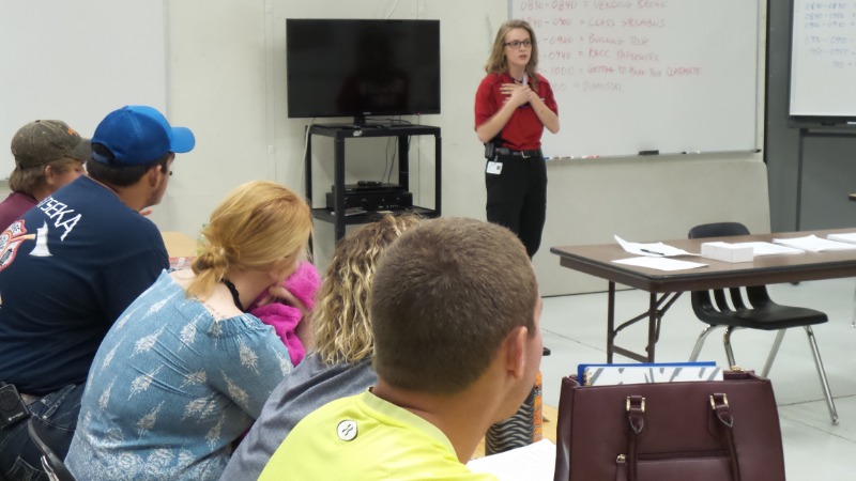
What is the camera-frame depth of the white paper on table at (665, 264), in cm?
391.6
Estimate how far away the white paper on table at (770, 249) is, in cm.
421.9
